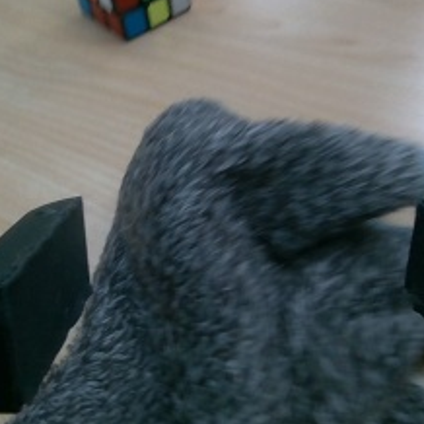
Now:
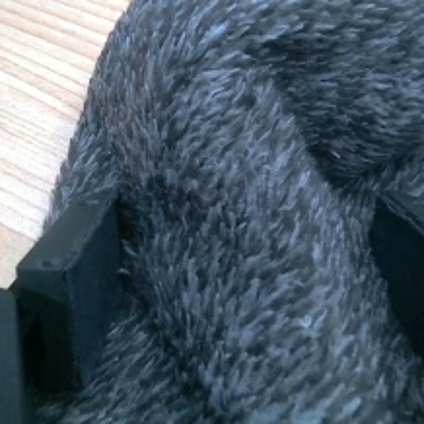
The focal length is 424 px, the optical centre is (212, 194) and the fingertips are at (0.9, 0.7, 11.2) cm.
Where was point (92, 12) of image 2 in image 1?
[116, 131]
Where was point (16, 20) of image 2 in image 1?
[63, 139]
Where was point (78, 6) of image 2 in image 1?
[106, 126]
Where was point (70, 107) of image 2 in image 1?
[104, 208]
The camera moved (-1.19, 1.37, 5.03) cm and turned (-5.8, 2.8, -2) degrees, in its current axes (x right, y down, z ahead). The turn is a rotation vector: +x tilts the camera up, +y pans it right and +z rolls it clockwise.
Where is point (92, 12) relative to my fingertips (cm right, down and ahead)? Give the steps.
Match in image 1: (116, 131)
Lens distortion: small
With the camera's turn undone = (116, 131) rotated by (5.8, -2.8, 2) degrees = (95, 81)
Disparity in y = 81 − 12 = 69 px
Pixels from centre = 81 − 194 = -113 px
Depth = (focal length × move down − pixels from centre × move ahead) ÷ disparity = (424 × 1.37 − (-113) × 5.03) ÷ 69 = (580.88 − (-568.39)) ÷ 69 = 1149.27 ÷ 69 = 16.7 cm
Right of the camera = (x − centre x) × depth ÷ focal length = (92 − 212) × 16.7 ÷ 424 = -4.7 cm
Down from the camera = (y − centre y) × depth ÷ focal length = (12 − 194) × 16.7 ÷ 424 = -7.2 cm
From the fingertips = (right, down, depth) − fingertips = (-4.7, -7.2, 16.7) − (0.9, 0.7, 11.2) = (-5.6, -7.9, 5.5) cm
If I closed now, would that point be between the fingertips? no
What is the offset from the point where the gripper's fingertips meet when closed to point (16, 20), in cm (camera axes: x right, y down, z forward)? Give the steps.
Match in image 1: (63, 139)
Lens distortion: small
With the camera's turn undone = (63, 139) rotated by (5.8, -2.8, 2) degrees = (39, 87)
Disparity in y = 87 − 20 = 67 px
Pixels from centre = 87 − 194 = -107 px
Depth = (focal length × move down − pixels from centre × move ahead) ÷ disparity = (424 × 1.37 − (-107) × 5.03) ÷ 67 = (580.88 − (-538.21)) ÷ 67 = 1119.09 ÷ 67 = 16.7 cm
Right of the camera = (x − centre x) × depth ÷ focal length = (16 − 212) × 16.7 ÷ 424 = -7.7 cm
Down from the camera = (y − centre y) × depth ÷ focal length = (20 − 194) × 16.7 ÷ 424 = -6.9 cm
From the fingertips = (right, down, depth) − fingertips = (-7.7, -6.9, 16.7) − (0.9, 0.7, 11.2) = (-8.6, -7.6, 5.5) cm
If I closed now, would that point be between the fingertips? no
